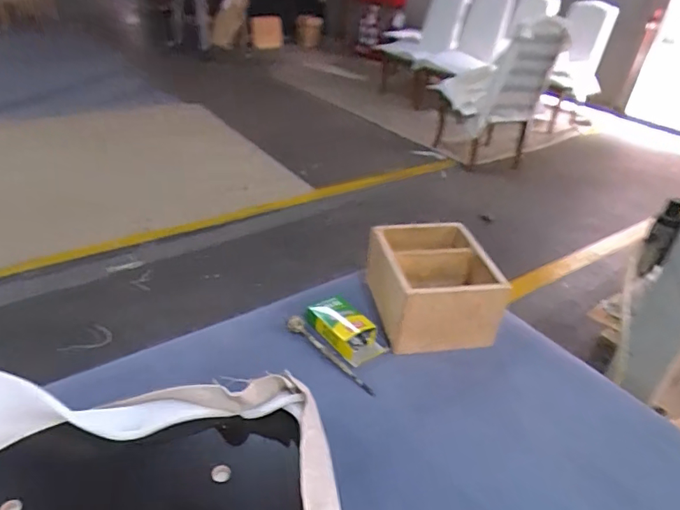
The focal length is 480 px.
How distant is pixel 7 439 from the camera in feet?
1.92

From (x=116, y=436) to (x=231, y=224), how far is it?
216.1cm

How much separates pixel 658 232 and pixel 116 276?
81.72 inches

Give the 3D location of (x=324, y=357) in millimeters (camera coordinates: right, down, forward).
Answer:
(-26, 174, 819)

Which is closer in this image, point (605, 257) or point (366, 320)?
point (366, 320)

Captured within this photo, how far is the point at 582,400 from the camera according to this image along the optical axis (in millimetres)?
762

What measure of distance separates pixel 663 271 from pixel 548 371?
1.948 feet

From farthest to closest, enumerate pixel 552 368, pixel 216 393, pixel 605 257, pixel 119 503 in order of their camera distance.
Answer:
pixel 605 257
pixel 552 368
pixel 216 393
pixel 119 503

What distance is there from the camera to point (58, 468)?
1.816ft

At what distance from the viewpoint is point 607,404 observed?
2.491 ft

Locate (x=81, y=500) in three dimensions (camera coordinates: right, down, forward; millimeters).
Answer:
(-286, 271, 534)

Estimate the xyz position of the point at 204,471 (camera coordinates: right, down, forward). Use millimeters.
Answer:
(-160, 257, 574)

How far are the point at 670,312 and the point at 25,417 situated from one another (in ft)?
4.46

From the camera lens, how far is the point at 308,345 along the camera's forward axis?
84.4cm

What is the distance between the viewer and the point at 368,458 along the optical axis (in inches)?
26.54

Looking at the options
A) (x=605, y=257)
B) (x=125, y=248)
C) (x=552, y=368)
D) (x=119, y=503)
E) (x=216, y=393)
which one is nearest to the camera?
(x=119, y=503)

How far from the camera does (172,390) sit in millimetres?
639

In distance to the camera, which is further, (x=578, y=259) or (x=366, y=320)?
(x=578, y=259)

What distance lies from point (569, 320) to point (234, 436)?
6.200 feet

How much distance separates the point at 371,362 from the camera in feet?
2.66

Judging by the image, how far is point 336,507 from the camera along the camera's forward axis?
0.54m

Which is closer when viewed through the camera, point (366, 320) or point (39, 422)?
point (39, 422)

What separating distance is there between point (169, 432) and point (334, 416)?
0.24 metres
